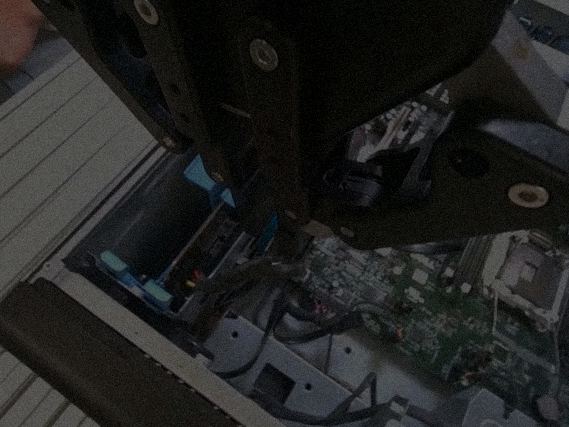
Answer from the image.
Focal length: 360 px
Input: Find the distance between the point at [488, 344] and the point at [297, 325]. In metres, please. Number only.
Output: 0.18
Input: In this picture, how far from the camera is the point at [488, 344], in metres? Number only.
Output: 0.34
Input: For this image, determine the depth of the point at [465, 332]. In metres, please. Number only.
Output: 0.34
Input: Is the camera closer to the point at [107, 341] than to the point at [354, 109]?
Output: No.
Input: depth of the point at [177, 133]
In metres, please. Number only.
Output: 0.11
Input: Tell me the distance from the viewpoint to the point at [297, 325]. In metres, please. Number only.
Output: 0.34
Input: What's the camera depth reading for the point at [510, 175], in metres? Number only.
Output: 0.06
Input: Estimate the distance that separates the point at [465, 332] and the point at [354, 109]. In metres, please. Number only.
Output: 0.34
